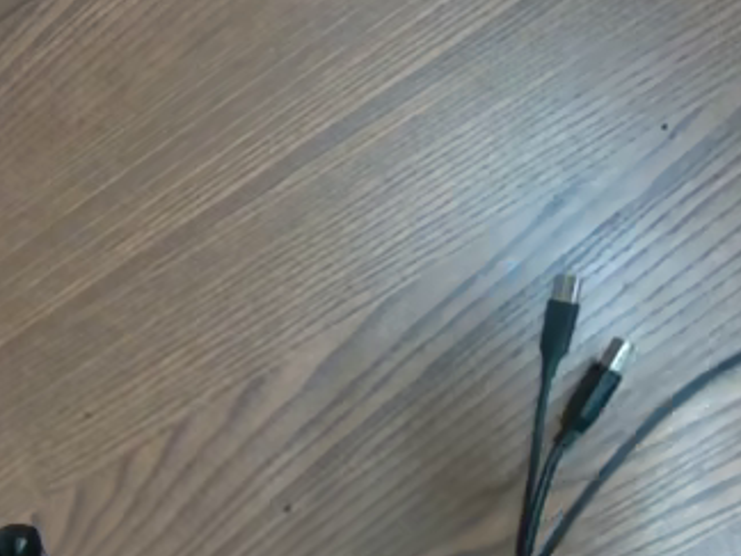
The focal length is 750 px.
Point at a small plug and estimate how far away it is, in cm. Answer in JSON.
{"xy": [595, 387], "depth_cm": 36.0}
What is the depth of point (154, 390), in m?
0.394
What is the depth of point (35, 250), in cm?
41.0
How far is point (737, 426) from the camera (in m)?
0.350
